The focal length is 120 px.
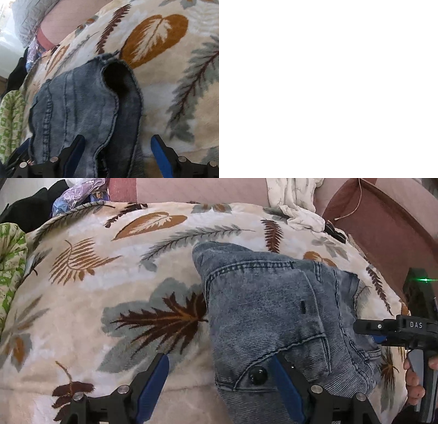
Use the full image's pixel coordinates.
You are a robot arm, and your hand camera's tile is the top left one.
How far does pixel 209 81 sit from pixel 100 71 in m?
0.122

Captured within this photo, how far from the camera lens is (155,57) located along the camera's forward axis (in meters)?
0.155

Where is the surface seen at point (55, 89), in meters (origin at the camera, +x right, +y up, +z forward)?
(-0.074, 0.002, 0.146)

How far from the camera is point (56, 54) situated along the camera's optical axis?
1.558 feet

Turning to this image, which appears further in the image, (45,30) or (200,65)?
(45,30)

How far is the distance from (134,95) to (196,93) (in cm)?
7.1

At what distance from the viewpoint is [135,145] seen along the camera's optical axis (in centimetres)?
9.9

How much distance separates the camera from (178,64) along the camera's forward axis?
0.422 ft

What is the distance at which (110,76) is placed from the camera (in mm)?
111

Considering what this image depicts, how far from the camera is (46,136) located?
13.6cm

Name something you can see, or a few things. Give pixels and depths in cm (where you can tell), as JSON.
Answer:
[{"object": "green patterned roll", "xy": [10, 121]}, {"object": "pants", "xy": [85, 112], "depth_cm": 12.6}]

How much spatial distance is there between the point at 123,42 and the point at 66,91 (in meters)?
0.146

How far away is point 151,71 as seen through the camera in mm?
150

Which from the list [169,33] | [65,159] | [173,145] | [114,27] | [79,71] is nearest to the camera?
[65,159]

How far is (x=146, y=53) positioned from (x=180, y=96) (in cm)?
8.9

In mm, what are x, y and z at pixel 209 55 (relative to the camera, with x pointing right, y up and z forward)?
(127, 50, 103)

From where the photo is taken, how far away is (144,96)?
141 millimetres

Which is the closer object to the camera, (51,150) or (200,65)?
(200,65)
